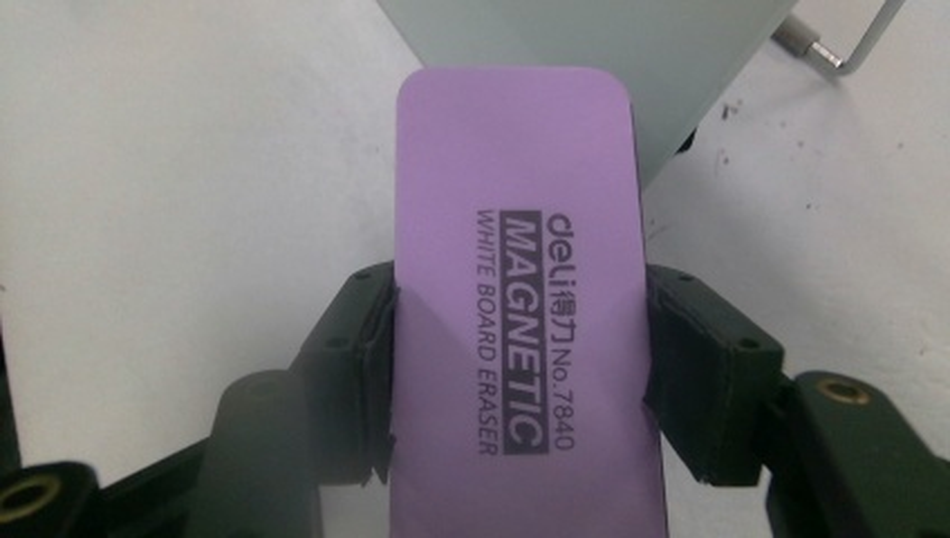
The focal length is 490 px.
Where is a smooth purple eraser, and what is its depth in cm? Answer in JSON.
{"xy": [525, 456], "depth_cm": 8.3}
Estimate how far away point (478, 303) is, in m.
0.09
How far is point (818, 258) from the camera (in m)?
0.17
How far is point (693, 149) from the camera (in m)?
0.19
